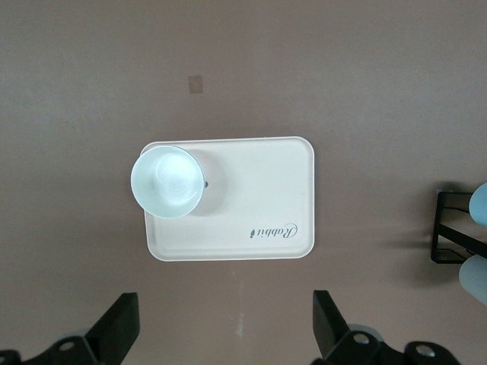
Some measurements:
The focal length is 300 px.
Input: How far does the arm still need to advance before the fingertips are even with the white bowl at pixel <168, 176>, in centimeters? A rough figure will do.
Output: 36
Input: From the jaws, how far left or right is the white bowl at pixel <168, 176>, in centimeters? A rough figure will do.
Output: left: 13
